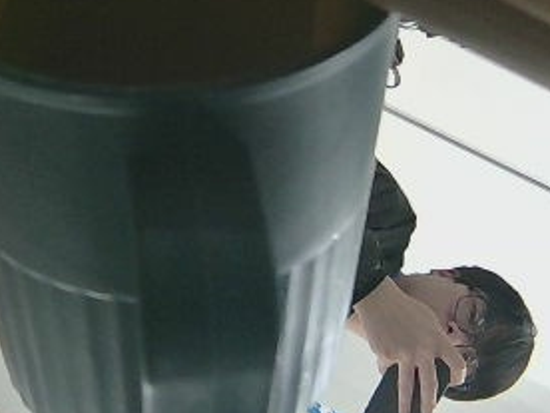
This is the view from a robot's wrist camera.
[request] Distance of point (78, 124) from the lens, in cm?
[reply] 11.9 cm
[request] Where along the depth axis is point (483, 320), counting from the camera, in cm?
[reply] 138.8 cm
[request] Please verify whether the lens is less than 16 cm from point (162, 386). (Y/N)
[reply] Y
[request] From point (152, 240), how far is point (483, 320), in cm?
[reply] 132.3 cm
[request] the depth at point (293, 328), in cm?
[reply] 16.3 cm
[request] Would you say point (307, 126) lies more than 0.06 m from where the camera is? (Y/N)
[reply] Y
